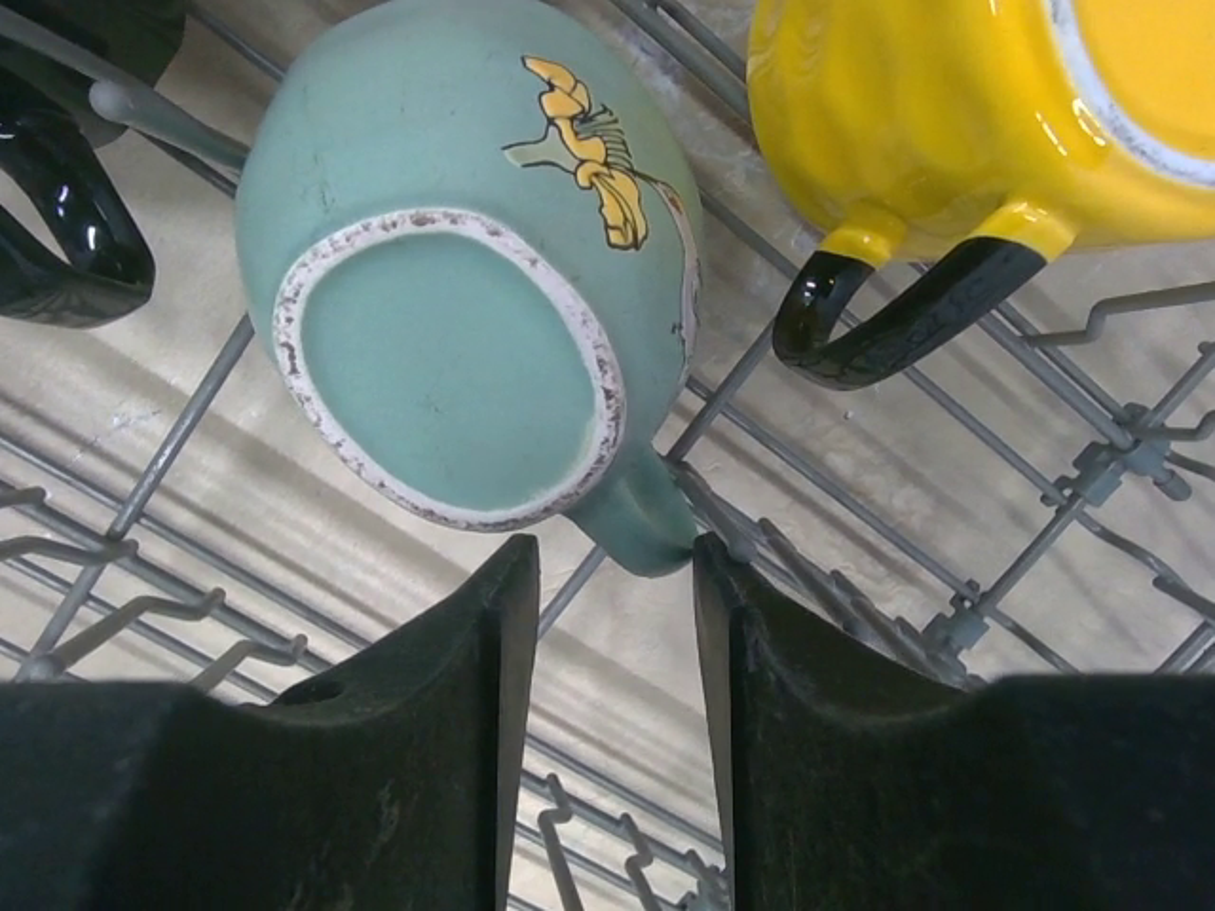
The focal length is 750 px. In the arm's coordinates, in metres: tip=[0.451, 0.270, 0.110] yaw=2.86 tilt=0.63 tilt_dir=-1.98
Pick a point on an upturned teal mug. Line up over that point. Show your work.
Upturned teal mug: pixel (458, 323)
Going straight down, the gripper lands at: (614, 544)
Error right in the picture ≈ -0.023 m
Error up in the picture ≈ 0.047 m
Picture right, in the arm's axes = (cos(yaw), sin(yaw)) = (cos(2.86), sin(2.86)) = (-0.961, 0.278)
Picture up, in the arm's axes = (-sin(yaw), cos(yaw)) = (-0.278, -0.961)
Move = error right × picture right + error up × picture up = -0.023 × (-0.961, 0.278) + 0.047 × (-0.278, -0.961) = (0.009, -0.052) m
New position = tip + move = (0.451, 0.270) + (0.009, -0.052) = (0.460, 0.218) m
Distance to move = √(0.009² + (-0.052)²) = 0.053 m
Lined up to begin with (within 0.02 m)? 0.053 ≥ 0.02, so no
